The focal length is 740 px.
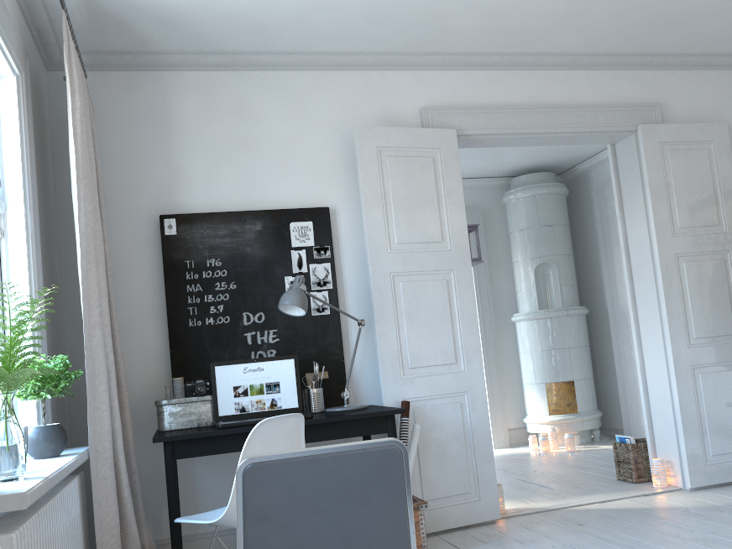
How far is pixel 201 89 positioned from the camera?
429cm

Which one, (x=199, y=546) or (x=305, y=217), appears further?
(x=305, y=217)

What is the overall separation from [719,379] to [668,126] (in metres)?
1.67

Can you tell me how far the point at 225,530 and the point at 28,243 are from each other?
1.85 metres

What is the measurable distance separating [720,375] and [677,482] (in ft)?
2.40

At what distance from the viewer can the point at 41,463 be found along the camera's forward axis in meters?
2.59

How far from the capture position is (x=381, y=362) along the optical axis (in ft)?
13.6

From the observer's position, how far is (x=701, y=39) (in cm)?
481

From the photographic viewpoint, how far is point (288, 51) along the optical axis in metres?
4.33

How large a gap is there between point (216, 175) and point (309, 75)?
83 centimetres

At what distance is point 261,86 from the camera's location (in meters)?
4.37

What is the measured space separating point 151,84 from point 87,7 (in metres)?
0.66

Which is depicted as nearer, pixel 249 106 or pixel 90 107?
pixel 90 107

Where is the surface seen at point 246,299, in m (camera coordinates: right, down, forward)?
(-0.66, 0.14, 4.12)

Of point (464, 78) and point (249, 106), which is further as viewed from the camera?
point (464, 78)

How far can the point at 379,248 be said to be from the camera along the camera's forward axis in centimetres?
423

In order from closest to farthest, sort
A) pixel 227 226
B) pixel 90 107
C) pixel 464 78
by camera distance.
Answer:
pixel 90 107 → pixel 227 226 → pixel 464 78

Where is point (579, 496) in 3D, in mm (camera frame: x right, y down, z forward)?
(1382, 1437, 4781)

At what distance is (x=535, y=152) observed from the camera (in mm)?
7083

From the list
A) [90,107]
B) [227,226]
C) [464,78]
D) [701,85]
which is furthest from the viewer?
[701,85]

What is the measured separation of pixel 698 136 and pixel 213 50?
10.4 feet

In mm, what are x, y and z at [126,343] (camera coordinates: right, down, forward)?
(-1290, 373, 3987)

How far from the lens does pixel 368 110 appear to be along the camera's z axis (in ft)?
14.8
